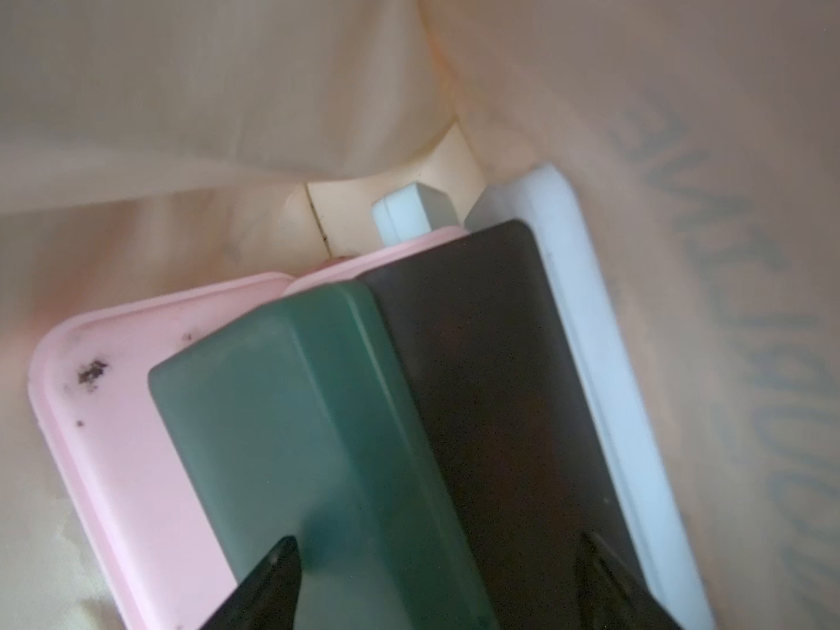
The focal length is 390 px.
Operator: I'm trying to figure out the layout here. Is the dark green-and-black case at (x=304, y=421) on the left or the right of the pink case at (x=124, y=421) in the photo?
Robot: right
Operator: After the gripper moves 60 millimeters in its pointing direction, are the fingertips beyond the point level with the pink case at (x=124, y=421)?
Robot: Yes.
